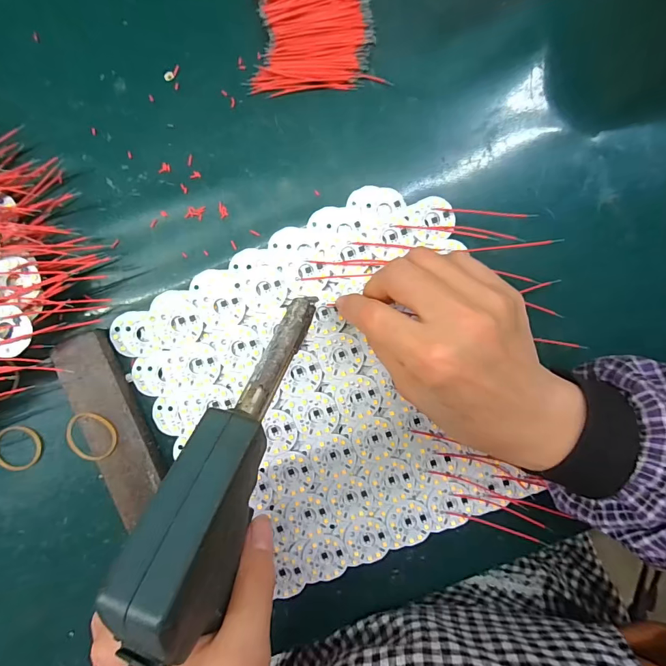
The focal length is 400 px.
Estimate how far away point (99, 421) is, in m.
0.26
